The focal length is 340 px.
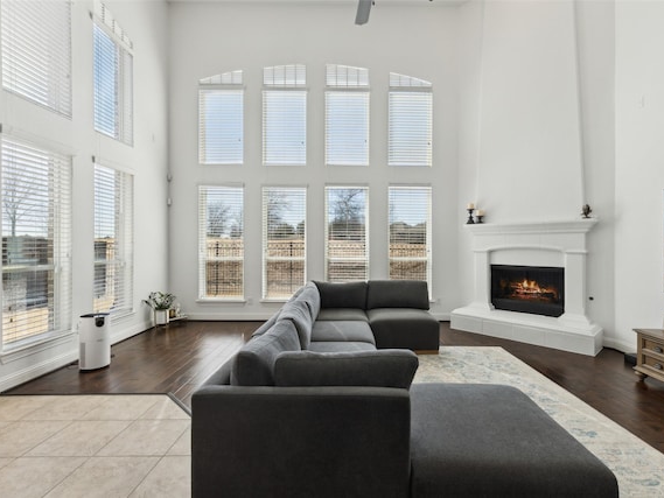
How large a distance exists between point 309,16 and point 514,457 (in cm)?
710

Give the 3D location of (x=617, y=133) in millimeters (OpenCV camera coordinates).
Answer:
(3719, -1502, 4354)

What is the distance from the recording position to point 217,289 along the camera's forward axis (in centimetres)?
645

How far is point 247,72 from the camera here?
6.37 meters

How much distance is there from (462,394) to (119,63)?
6.11m

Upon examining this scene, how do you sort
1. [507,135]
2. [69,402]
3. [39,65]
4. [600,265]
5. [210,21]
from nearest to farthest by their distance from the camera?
[69,402] → [39,65] → [600,265] → [507,135] → [210,21]

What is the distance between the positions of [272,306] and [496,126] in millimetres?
4924

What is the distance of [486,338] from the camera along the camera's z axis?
16.5 feet

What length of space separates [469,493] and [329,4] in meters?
7.26

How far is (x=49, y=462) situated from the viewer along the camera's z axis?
89.5 inches

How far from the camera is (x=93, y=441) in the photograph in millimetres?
2508

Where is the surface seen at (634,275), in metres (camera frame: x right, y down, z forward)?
(3.73, 0.33, 4.13)

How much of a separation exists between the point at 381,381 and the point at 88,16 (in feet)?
18.4

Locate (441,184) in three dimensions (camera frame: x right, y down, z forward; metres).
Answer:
(2.04, -1.19, 6.31)

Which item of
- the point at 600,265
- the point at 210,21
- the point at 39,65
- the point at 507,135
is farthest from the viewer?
the point at 210,21

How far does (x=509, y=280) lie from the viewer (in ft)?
17.6

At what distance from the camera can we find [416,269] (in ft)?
20.9

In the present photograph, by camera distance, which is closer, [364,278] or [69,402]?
[69,402]

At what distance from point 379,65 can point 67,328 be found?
6.24 meters

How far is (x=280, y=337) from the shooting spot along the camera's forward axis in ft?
6.77

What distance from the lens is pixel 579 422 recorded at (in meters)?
2.62

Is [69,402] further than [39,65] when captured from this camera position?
No

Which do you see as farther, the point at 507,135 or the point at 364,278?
the point at 364,278
